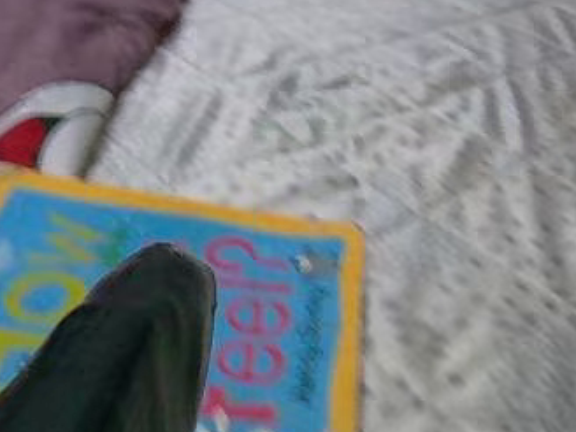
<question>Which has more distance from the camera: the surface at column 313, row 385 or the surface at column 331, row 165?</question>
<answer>surface at column 331, row 165</answer>
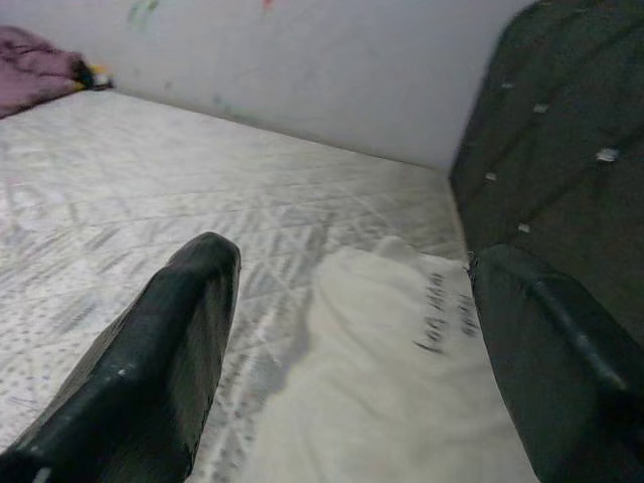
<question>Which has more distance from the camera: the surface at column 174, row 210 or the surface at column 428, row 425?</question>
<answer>surface at column 174, row 210</answer>
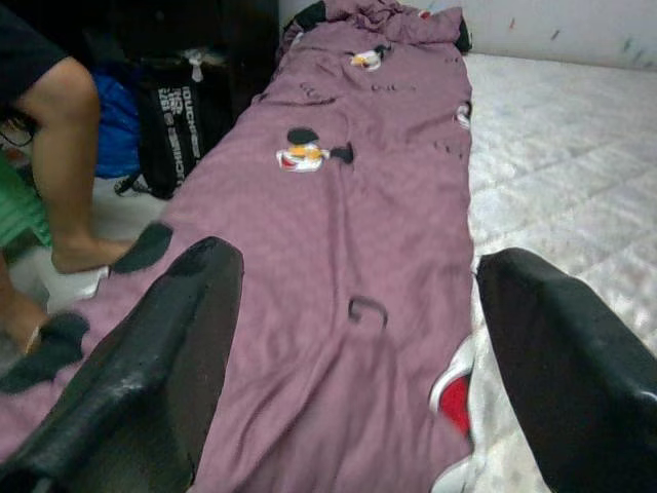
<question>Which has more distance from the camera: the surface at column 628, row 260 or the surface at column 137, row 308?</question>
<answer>surface at column 628, row 260</answer>
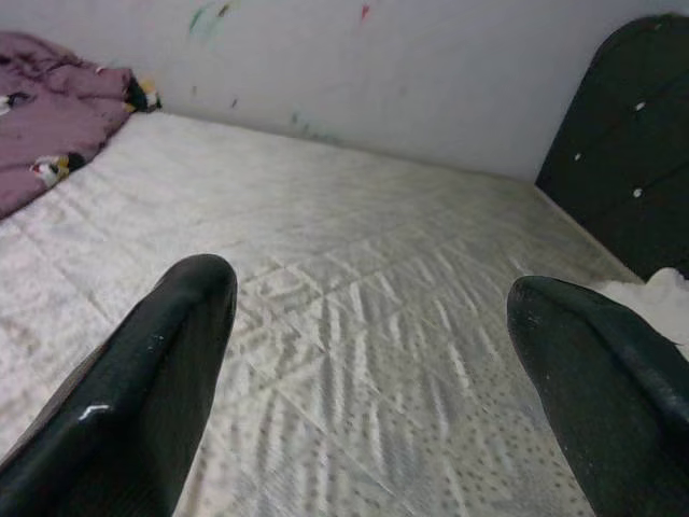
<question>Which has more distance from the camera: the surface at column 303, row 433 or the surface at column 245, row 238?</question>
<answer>surface at column 245, row 238</answer>
